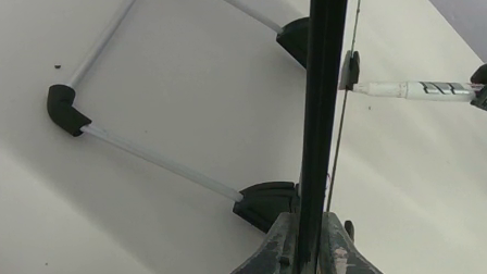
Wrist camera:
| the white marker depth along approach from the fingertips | 4.4 inches. |
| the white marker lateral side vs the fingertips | Right. |
